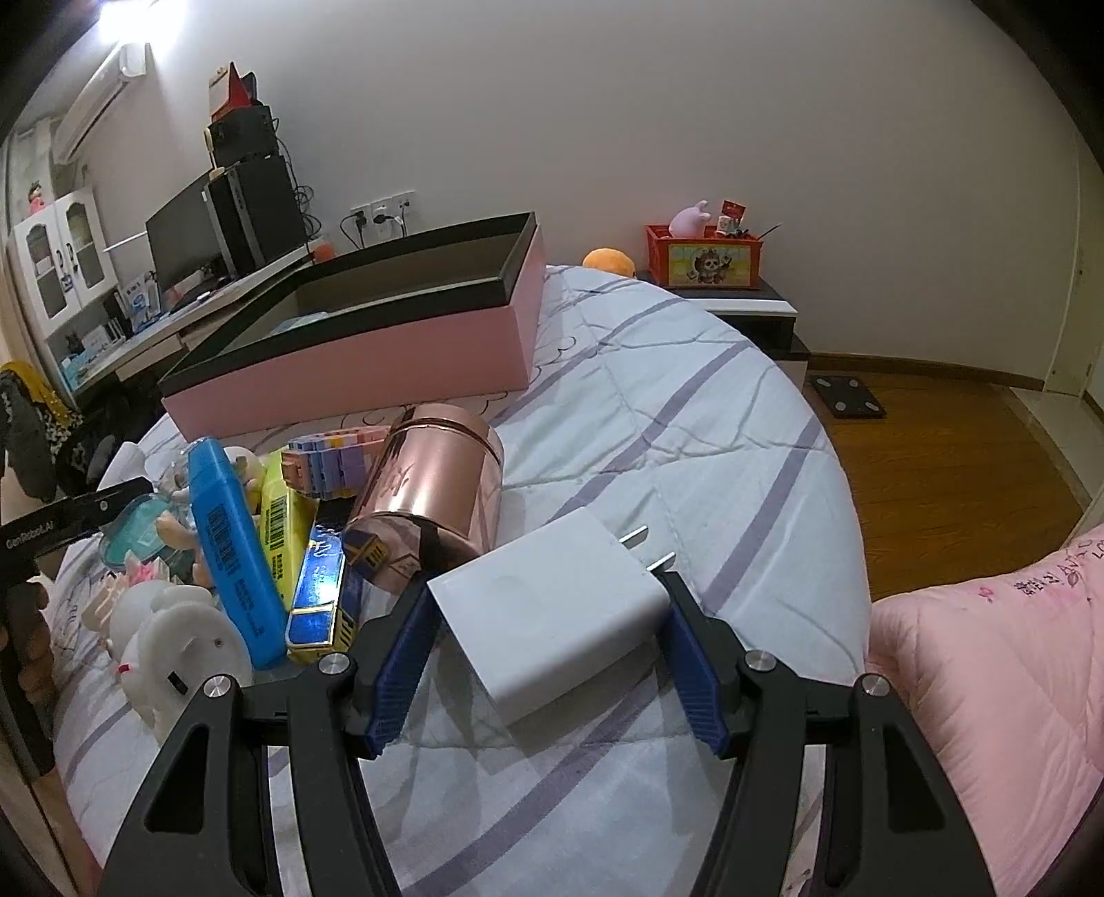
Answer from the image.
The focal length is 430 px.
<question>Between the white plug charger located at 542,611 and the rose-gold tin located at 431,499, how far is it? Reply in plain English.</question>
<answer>Estimated: 4.3 cm.</answer>
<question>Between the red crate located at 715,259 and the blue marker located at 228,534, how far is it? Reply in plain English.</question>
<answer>Estimated: 125.2 cm.</answer>
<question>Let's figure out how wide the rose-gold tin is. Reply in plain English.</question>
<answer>Roughly 4.1 cm.</answer>
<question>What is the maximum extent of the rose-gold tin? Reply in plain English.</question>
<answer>Somewhere around 6.3 cm.</answer>
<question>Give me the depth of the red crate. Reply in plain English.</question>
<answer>102.7 cm or so.</answer>
